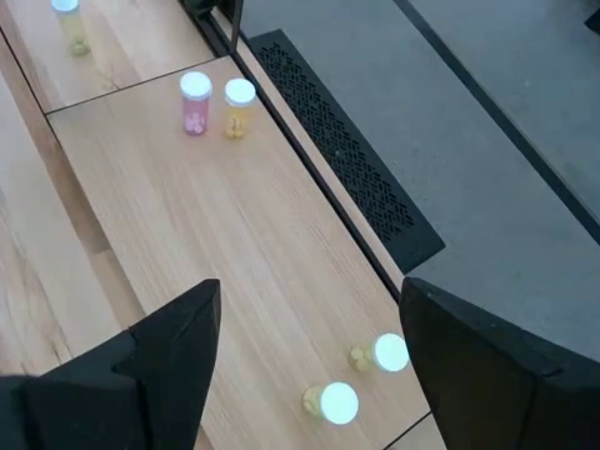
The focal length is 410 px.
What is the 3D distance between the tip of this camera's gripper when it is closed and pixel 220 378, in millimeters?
245

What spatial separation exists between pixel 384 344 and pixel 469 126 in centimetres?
166.2

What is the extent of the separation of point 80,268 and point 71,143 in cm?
11.7

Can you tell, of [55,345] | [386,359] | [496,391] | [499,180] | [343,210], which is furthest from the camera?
[499,180]

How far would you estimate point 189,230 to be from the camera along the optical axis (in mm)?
362

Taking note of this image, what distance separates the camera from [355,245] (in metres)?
0.394

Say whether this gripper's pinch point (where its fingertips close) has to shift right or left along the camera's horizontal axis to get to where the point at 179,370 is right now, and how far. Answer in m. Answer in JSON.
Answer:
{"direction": "left", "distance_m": 0.026}

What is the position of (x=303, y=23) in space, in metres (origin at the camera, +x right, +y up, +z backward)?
(0.010, 0.880, -1.771)

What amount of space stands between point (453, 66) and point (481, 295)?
1049mm

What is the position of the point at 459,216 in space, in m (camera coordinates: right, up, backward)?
(0.592, 0.030, -1.554)

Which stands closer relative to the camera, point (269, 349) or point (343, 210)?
point (269, 349)

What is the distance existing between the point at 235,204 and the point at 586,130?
207.2 centimetres

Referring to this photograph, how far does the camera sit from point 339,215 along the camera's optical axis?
429 mm

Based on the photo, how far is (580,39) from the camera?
85.03 inches

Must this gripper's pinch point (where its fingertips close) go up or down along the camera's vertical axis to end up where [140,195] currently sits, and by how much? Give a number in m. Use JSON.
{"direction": "up", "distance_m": 0.046}

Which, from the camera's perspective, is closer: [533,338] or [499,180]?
[533,338]

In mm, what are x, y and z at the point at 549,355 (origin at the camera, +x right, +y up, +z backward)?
(39, -21, -66)

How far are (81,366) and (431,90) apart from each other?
6.295 feet

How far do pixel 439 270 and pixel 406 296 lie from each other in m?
1.428

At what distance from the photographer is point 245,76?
1.539 ft

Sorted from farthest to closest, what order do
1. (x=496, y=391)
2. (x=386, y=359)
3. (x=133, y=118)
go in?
(x=133, y=118), (x=386, y=359), (x=496, y=391)

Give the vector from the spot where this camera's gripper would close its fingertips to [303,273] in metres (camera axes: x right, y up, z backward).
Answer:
(-0.002, -0.025, -0.262)

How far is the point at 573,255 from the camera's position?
1.608 metres

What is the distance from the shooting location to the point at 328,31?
5.850ft

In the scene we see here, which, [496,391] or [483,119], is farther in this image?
[483,119]

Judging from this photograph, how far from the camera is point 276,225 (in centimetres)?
38.4

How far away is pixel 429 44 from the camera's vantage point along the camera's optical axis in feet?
6.211
